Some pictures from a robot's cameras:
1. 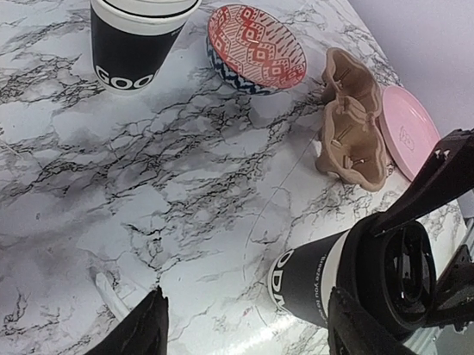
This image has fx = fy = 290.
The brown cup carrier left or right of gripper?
right
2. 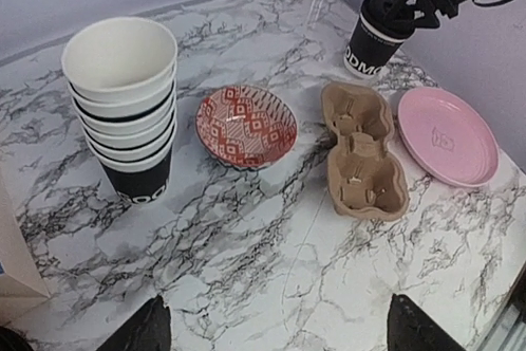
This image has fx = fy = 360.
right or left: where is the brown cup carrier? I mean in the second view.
right
